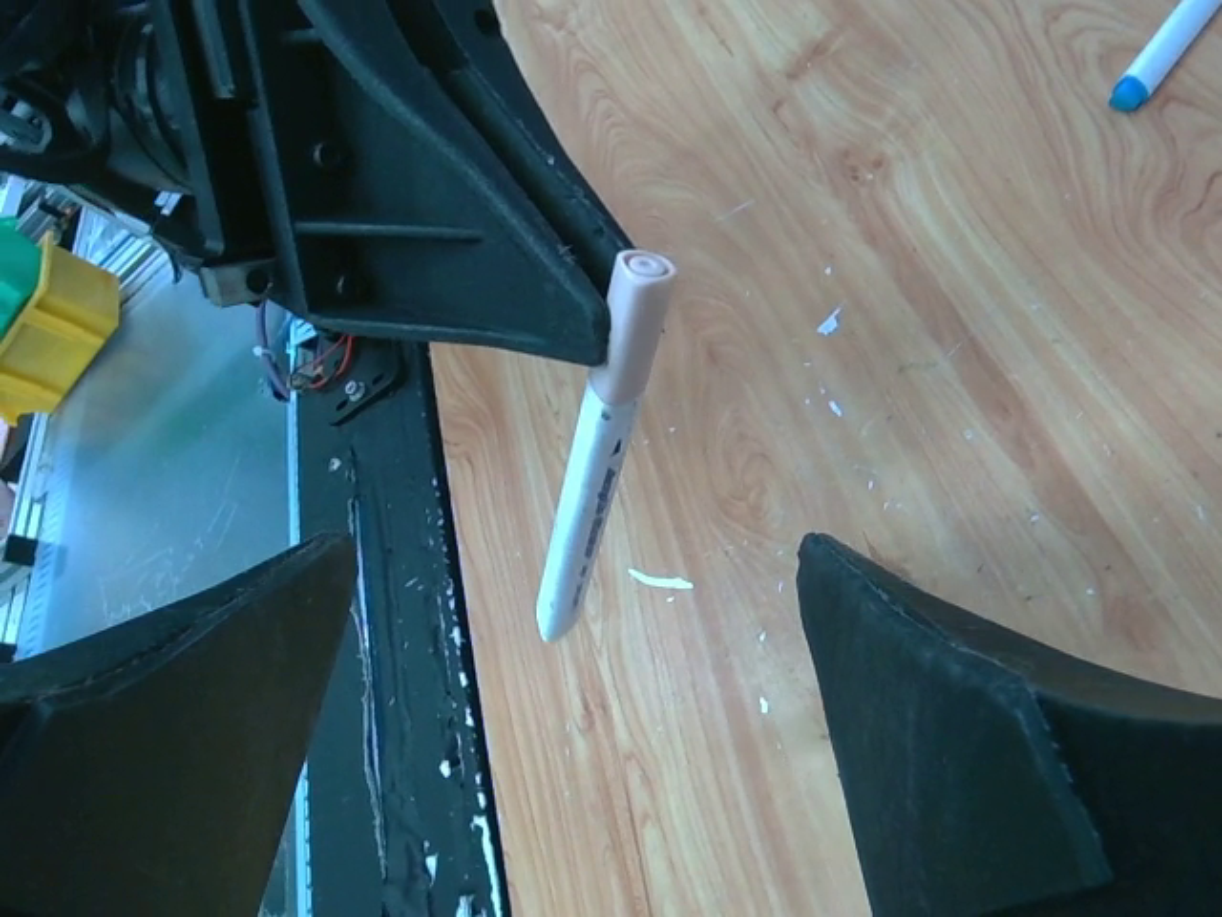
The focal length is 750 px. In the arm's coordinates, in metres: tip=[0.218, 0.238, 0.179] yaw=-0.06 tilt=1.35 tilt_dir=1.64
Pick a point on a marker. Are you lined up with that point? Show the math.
Marker: at (642, 277)
Where the gripper would land if lowered straight down: (818, 672)
Error right in the picture ~ 0.027 m, ignoring height (the point only appears left of the landing spot because of the viewpoint)
Error up in the picture ~ 0.044 m
Picture right, in the arm's axes = (cos(yaw), sin(yaw)) = (cos(-0.06), sin(-0.06)) = (0.998, -0.060)
Picture up, in the arm's axes = (-sin(yaw), cos(yaw)) = (0.060, 0.998)
Move = error right * picture right + error up * picture up = 0.027 * (0.998, -0.060) + 0.044 * (0.060, 0.998) = (0.030, 0.042) m
Goal = tip + move = (0.218, 0.238) + (0.030, 0.042) = (0.248, 0.280) m
Distance to move = sqrt(0.030**2 + 0.042**2) = 0.052 m
Lined up (within 0.02 m)? 0.052 >= 0.02, so no
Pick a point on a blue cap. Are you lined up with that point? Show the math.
Blue cap: at (1131, 94)
Where the gripper would land if lowered straight down: (818, 672)
Error right in the picture ~ 0.153 m
Error up in the picture ~ 0.204 m
Picture right, in the arm's axes = (cos(yaw), sin(yaw)) = (cos(-0.06), sin(-0.06)) = (0.998, -0.060)
Picture up, in the arm's axes = (-sin(yaw), cos(yaw)) = (0.060, 0.998)
Move = error right * picture right + error up * picture up = 0.153 * (0.998, -0.060) + 0.204 * (0.060, 0.998) = (0.165, 0.194) m
Goal = tip + move = (0.218, 0.238) + (0.165, 0.194) = (0.383, 0.432) m
Distance to move = sqrt(0.165**2 + 0.194**2) = 0.255 m
Lined up (within 0.02 m)? 0.255 >= 0.02, so no
